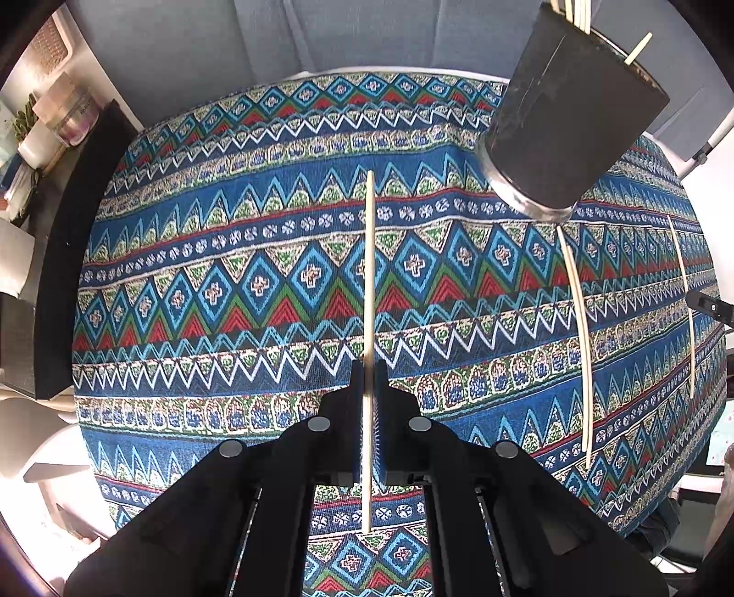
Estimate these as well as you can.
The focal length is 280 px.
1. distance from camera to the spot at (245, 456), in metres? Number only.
0.061
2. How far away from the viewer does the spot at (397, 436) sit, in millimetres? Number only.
74
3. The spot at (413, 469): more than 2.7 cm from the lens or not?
Yes
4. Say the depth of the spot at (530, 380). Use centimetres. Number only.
21.8
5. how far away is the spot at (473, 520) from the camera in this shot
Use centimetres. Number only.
4.2
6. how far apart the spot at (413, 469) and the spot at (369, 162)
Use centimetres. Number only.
26.7
